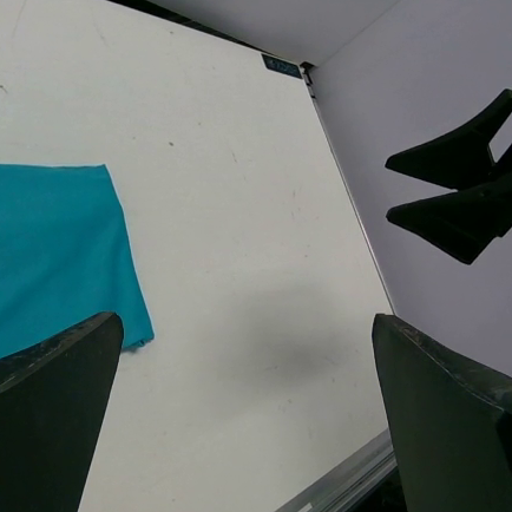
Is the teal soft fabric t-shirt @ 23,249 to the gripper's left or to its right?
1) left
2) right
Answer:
1
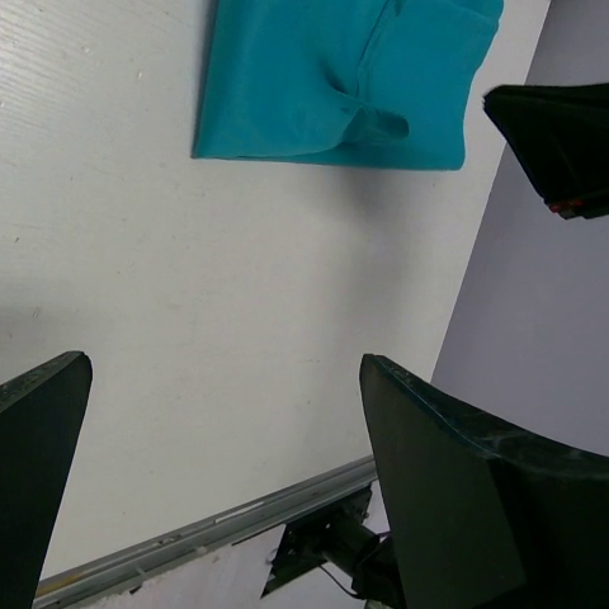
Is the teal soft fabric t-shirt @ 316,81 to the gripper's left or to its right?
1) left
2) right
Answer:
2
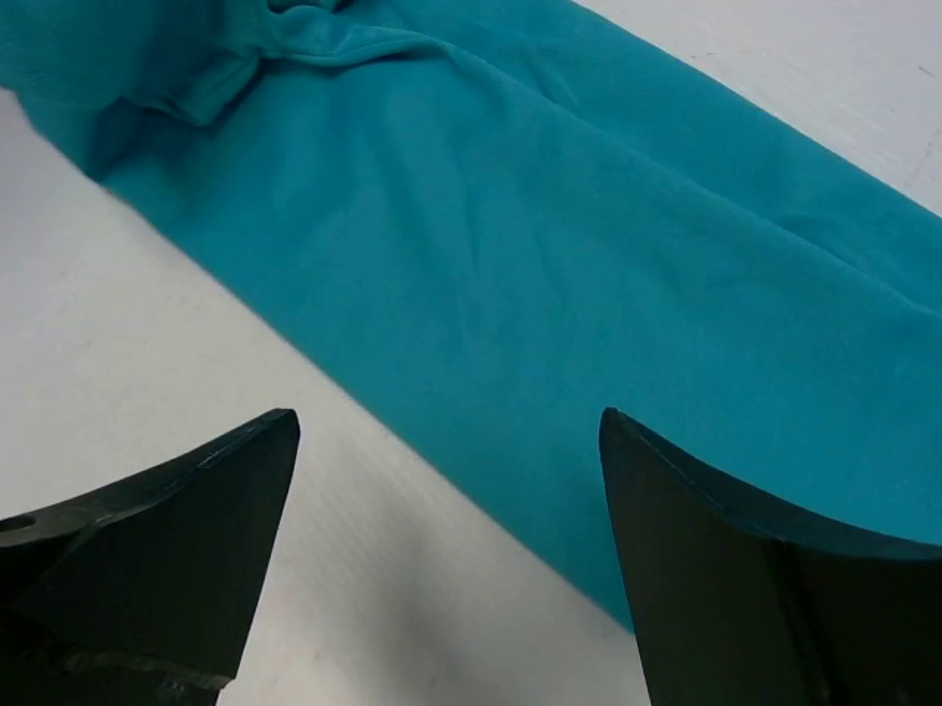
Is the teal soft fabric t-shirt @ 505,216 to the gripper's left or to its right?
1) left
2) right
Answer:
2
